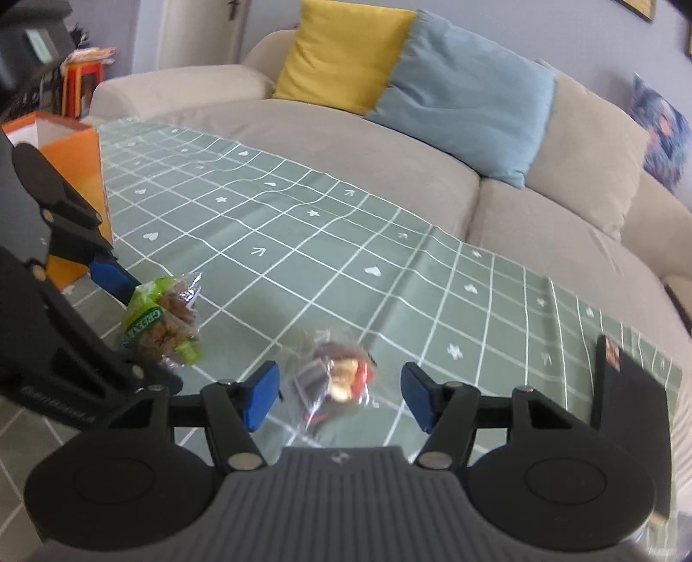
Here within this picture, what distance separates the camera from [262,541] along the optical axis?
36 mm

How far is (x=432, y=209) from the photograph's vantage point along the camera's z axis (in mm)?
448

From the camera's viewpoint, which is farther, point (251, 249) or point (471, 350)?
point (251, 249)

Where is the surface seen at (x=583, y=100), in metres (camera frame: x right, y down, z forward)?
(0.666, -0.525, 0.583)

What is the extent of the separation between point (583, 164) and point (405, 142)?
49.1 centimetres

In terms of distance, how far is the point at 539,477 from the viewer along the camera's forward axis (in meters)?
0.05

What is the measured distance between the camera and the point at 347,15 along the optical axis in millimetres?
704

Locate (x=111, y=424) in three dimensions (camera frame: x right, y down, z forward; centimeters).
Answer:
(-5.7, 3.3, 6.1)

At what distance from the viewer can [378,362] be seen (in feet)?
0.71

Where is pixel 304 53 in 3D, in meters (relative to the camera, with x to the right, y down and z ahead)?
(-0.112, -0.729, 0.798)

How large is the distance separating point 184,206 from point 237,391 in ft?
0.92

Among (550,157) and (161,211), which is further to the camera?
(550,157)

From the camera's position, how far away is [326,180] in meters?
0.43

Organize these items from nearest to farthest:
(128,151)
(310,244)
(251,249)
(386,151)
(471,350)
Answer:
(471,350), (251,249), (310,244), (128,151), (386,151)

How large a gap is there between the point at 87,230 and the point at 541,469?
0.20 meters

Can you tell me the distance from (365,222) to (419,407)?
290mm

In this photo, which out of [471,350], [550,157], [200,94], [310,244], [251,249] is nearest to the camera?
[471,350]

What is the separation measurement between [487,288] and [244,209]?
0.27m

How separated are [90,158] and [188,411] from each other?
20.8 cm

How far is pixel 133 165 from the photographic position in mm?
366

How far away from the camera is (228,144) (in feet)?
1.55

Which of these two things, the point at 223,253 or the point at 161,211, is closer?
the point at 223,253

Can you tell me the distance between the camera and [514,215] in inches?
19.67
